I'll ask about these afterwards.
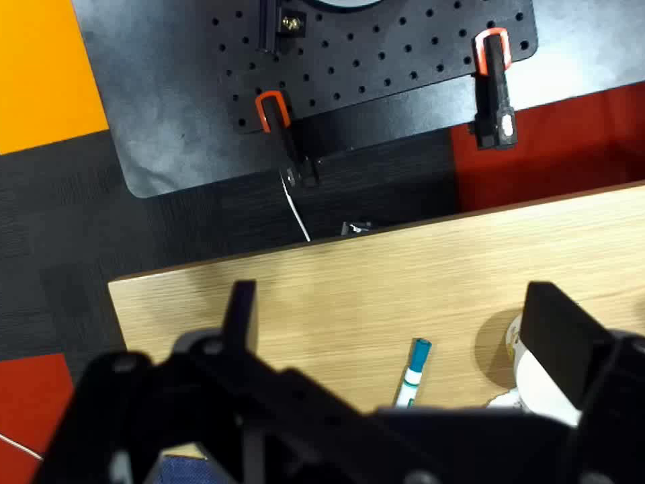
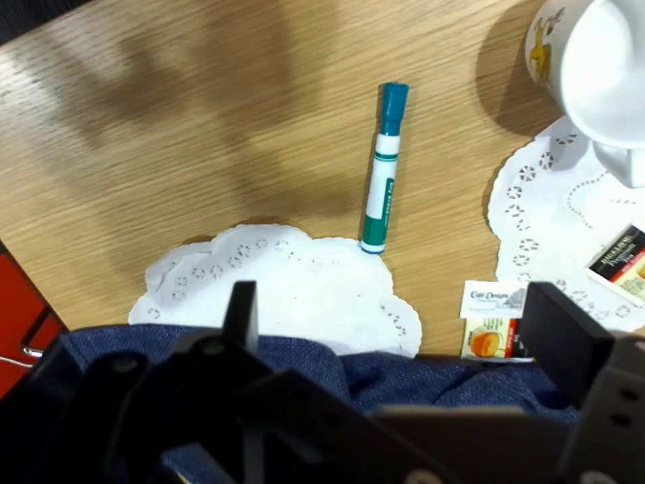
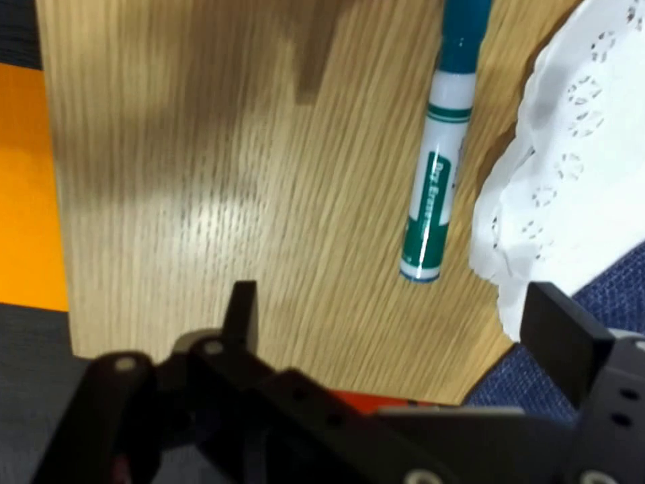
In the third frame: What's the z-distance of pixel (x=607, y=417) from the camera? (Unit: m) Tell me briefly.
Approximately 0.088 m.
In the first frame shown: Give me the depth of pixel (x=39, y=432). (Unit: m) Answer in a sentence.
It's roughly 1.455 m from the lens.
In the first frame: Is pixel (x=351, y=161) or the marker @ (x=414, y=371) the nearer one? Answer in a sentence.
That's the marker @ (x=414, y=371).
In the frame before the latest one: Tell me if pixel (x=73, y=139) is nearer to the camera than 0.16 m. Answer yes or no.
no
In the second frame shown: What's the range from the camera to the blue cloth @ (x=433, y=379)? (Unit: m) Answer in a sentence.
I'd say 0.455 m.
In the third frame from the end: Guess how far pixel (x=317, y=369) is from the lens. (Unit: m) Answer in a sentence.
I'd estimate 0.574 m.
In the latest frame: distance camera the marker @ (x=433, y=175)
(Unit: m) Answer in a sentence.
I'd say 0.212 m.
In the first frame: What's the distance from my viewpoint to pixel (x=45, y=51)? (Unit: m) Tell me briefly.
Approximately 1.184 m.
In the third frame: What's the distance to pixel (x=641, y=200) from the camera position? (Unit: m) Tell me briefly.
0.234 m from the camera.
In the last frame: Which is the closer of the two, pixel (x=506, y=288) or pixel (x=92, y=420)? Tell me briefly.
Should be pixel (x=92, y=420).
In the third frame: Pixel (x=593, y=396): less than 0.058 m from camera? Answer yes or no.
no
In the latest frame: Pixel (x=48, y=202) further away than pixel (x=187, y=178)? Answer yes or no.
yes
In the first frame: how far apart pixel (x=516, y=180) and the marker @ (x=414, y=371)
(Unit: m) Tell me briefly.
Roughly 0.704 m.
